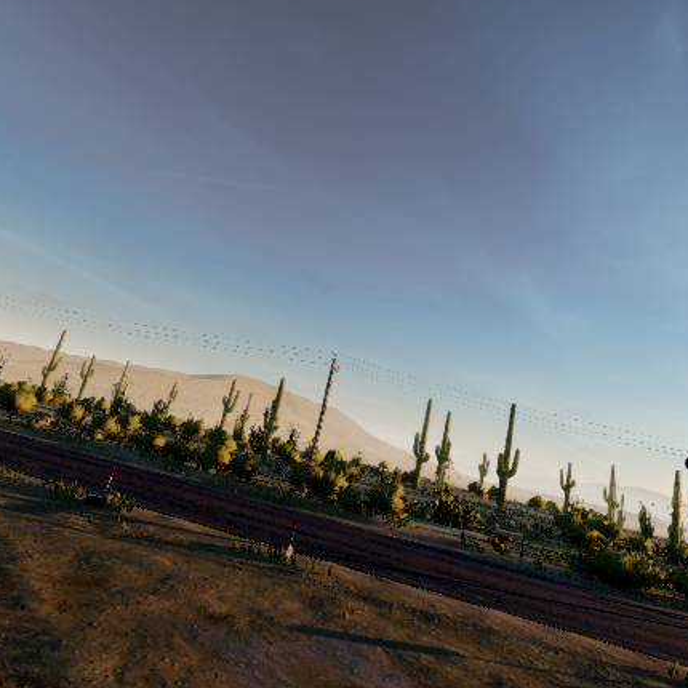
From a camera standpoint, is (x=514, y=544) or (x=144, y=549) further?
(x=514, y=544)

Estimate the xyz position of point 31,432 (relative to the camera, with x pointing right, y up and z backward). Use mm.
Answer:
(-18527, -5139, -30420)

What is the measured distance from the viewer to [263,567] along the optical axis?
1452 centimetres

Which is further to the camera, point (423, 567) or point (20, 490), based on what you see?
point (423, 567)

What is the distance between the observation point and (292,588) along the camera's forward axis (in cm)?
1351

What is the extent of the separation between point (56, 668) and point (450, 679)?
22.7ft

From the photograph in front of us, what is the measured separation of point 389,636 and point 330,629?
55.3 inches

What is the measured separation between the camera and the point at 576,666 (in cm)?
1303

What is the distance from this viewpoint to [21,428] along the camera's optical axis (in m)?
31.3

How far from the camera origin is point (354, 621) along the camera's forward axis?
12.3 m

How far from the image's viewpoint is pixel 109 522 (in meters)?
15.4

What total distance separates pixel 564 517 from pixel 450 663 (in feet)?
135

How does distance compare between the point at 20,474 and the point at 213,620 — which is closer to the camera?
the point at 213,620

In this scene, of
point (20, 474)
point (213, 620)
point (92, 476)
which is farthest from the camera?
point (92, 476)

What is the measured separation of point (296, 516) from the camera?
77.7ft

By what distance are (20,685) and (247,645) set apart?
384 cm

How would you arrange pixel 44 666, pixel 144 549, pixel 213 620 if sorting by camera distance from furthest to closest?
pixel 144 549 → pixel 213 620 → pixel 44 666

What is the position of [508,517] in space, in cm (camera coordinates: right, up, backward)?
(1416, -1485, -4745)

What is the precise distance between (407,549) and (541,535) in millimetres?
20252

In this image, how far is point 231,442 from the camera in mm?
47638

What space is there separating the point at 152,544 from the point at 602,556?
21.7 m

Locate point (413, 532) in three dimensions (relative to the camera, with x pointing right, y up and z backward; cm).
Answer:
(343, -933, -2737)

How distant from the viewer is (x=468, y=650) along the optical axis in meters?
12.3
